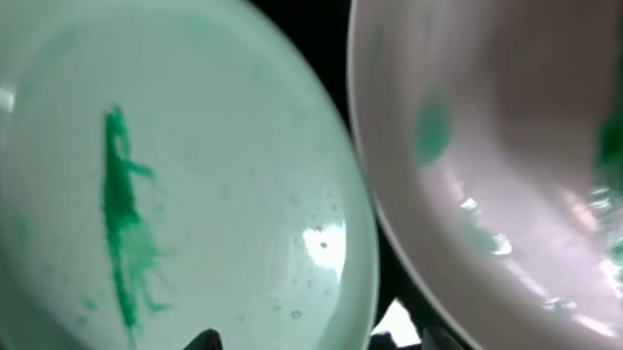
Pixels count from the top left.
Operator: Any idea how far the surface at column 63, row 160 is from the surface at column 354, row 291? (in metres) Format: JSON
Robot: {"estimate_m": 0.129}
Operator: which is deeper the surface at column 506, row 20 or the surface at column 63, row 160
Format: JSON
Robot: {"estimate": "surface at column 63, row 160"}
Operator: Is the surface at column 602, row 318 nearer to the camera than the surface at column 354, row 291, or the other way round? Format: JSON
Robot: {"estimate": "surface at column 602, row 318"}
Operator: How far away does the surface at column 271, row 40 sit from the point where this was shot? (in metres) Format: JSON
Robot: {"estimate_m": 0.156}
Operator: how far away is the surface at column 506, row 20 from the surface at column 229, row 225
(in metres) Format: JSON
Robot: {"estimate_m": 0.111}
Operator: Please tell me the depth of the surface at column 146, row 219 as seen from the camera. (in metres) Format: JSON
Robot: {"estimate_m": 0.192}
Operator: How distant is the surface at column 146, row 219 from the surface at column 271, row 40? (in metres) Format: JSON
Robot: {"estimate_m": 0.086}
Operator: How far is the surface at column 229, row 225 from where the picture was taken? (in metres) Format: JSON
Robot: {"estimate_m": 0.178}
